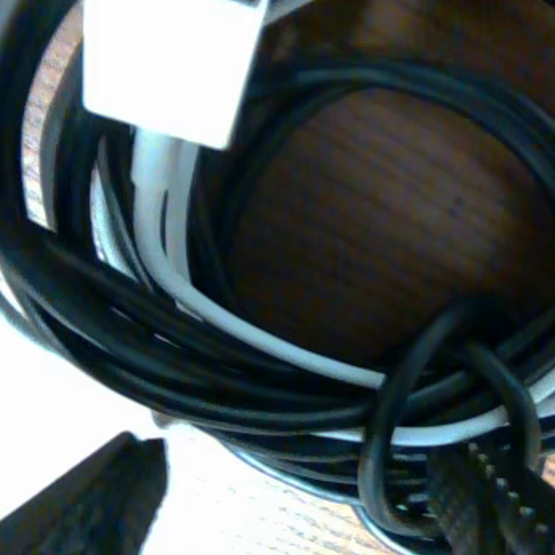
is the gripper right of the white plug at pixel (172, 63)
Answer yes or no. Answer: yes
